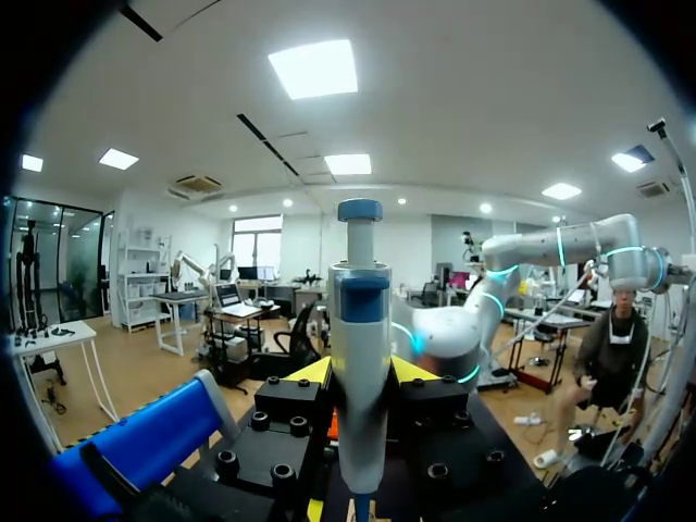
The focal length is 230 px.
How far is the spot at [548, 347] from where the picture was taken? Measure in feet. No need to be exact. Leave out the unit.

9

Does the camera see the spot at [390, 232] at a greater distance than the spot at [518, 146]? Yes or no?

yes

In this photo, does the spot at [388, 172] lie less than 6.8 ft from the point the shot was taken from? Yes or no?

no

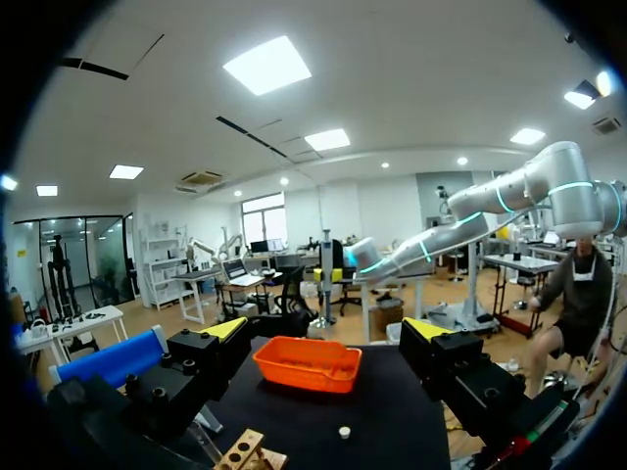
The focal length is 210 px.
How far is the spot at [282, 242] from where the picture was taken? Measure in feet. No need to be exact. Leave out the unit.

19

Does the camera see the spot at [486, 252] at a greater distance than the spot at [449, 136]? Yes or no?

yes

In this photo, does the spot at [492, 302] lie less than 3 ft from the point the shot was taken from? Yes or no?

no

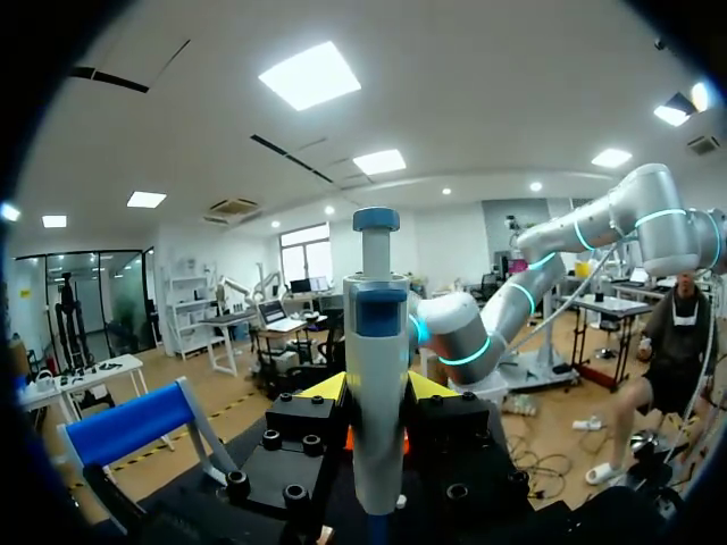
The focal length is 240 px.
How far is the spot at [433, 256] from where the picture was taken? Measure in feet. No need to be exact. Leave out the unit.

17

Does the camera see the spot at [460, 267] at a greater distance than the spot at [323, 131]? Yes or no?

yes

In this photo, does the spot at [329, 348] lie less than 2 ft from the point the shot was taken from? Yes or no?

no

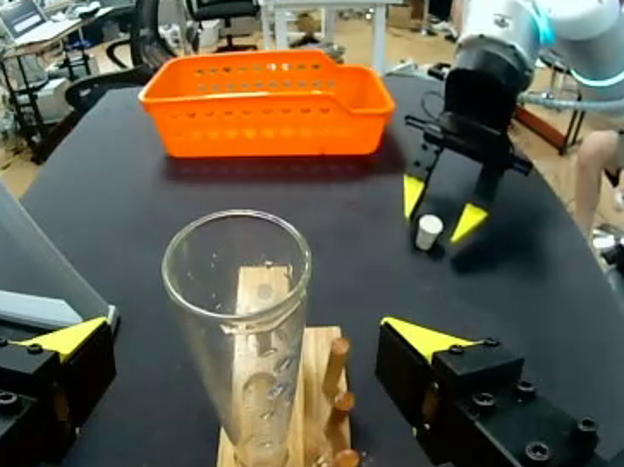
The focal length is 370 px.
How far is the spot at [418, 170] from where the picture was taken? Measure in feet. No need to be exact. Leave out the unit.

1

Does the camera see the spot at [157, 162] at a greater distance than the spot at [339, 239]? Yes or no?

yes

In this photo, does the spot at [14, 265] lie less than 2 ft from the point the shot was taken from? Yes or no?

yes

